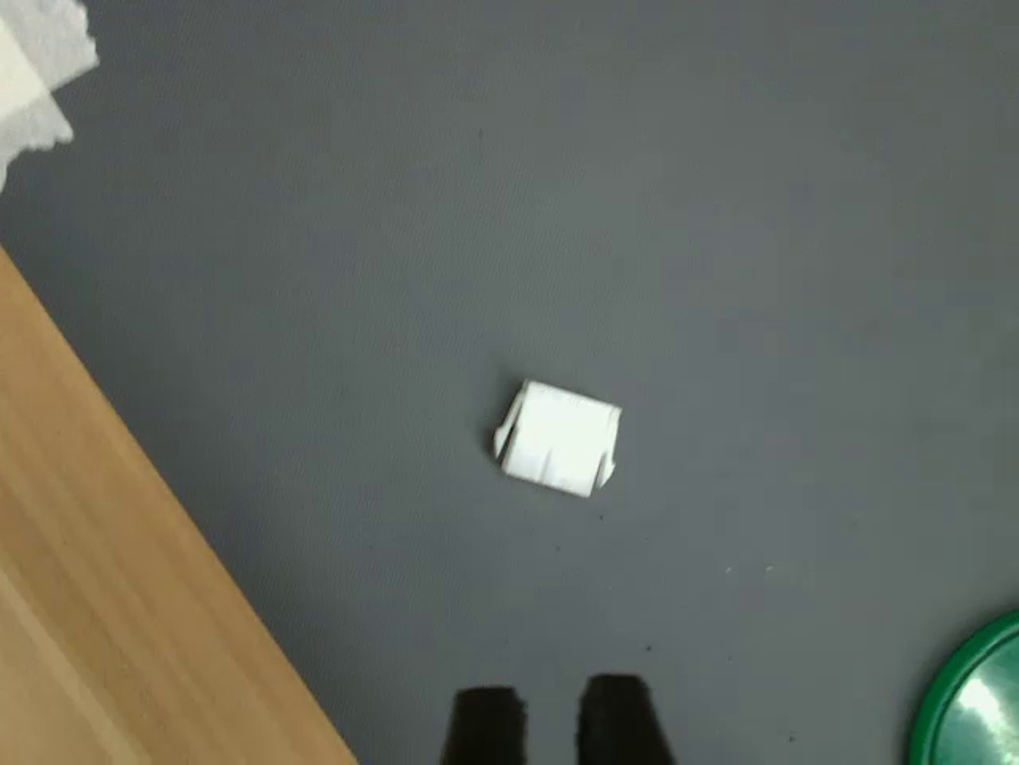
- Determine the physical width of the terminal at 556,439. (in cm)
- 3 cm
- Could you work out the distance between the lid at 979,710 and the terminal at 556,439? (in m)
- 0.15 m
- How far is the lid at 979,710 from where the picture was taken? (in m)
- 0.28 m
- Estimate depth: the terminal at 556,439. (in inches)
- 10 in
